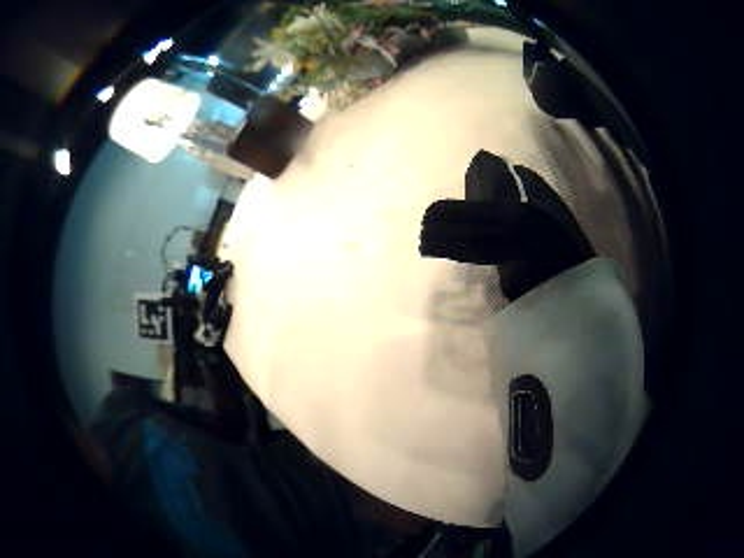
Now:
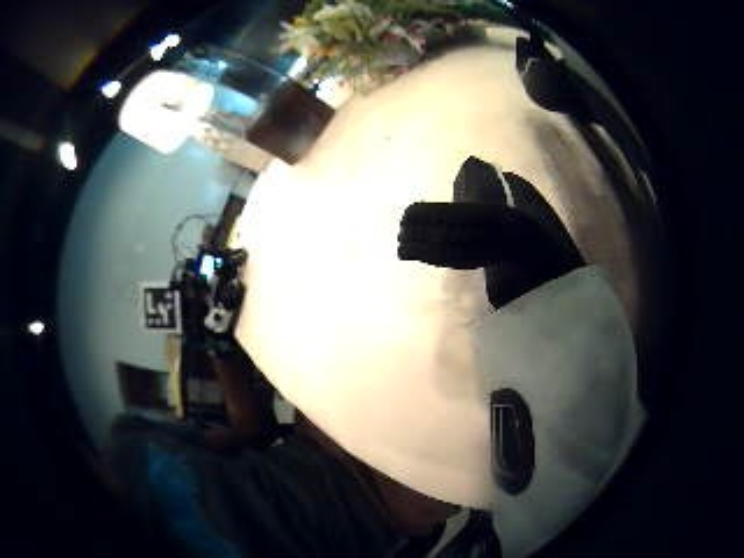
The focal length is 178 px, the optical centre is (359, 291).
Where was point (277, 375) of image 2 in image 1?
[266, 385]
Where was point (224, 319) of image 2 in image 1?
[213, 335]
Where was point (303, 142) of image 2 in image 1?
[284, 157]
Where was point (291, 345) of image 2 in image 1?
[276, 357]
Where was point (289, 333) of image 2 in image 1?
[274, 346]
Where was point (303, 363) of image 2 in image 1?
[287, 374]
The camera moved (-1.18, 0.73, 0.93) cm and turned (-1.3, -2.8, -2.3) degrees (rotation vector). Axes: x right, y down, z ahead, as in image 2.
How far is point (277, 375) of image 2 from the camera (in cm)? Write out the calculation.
Same point in image 1: (266, 385)
Lens distortion: too large to triangulate
Estimated depth ≈ 14.5 cm
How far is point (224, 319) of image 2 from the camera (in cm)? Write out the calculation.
Same point in image 1: (213, 335)
Lens distortion: too large to triangulate
Estimated depth ≈ 23.7 cm
